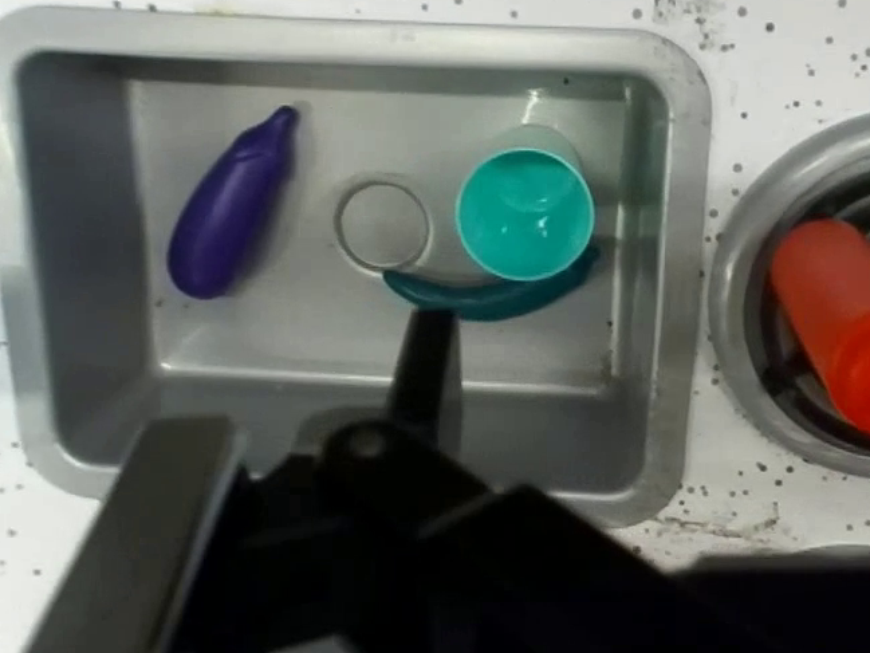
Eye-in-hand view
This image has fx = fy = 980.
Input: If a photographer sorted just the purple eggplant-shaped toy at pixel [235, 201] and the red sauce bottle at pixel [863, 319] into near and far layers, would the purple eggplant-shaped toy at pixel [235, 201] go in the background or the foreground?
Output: the background
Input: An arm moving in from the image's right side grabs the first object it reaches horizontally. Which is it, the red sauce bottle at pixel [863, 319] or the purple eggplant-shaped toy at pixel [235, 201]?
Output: the red sauce bottle
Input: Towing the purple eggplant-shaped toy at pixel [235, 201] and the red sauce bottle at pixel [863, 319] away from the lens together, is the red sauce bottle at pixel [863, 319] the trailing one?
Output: yes
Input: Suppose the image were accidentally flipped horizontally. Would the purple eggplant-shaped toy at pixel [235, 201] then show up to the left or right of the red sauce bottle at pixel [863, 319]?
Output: right
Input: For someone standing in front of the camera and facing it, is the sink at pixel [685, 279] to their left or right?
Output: left
